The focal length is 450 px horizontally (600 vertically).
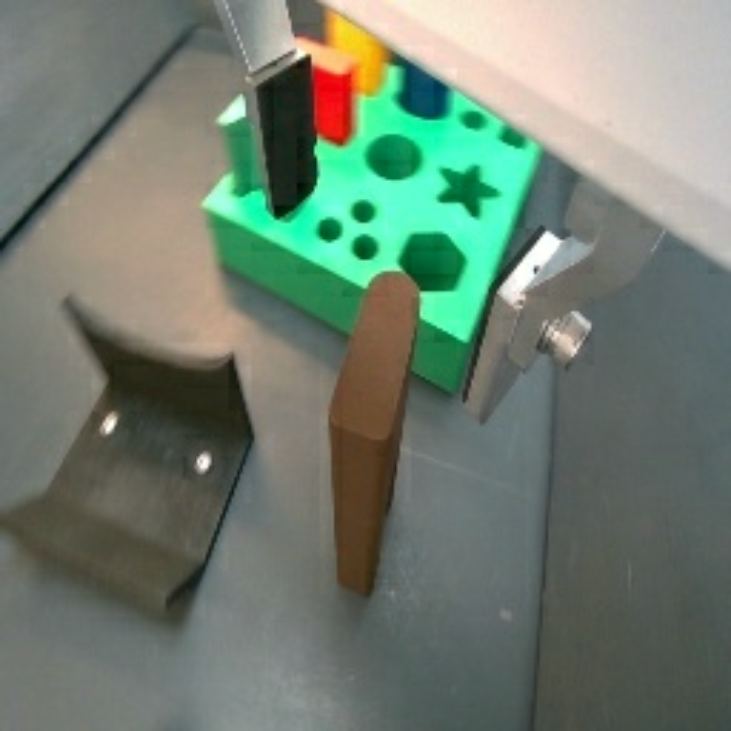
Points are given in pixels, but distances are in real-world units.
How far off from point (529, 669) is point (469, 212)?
271 mm

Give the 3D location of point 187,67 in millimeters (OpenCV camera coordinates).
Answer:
(-214, -283, 557)

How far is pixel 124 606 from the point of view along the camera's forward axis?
272 millimetres

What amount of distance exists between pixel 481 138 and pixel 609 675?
332 mm

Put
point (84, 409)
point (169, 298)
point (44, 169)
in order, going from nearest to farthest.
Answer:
point (84, 409), point (169, 298), point (44, 169)

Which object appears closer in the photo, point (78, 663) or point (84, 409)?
point (78, 663)

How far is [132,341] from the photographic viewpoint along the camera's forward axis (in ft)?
0.956

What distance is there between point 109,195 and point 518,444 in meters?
0.422

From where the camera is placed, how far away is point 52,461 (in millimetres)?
316

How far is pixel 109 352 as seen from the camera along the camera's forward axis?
302mm

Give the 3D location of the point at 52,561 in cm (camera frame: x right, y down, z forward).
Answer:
(-19.6, 9.5, 28.4)

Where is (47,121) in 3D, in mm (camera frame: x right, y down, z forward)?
(-316, -187, 450)

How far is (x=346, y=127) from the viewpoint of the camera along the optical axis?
0.393m

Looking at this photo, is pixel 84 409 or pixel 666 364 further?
pixel 84 409

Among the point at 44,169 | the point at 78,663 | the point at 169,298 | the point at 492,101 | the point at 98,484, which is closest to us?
the point at 492,101

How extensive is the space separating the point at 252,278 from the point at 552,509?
0.897ft

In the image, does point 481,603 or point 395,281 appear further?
point 481,603

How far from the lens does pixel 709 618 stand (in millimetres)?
205

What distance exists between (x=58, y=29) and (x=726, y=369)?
2.089 ft

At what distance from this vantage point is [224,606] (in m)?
0.273

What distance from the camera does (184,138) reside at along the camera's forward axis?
0.489 m

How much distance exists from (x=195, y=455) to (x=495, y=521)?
209 millimetres

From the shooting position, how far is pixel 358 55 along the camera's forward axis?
0.419 m
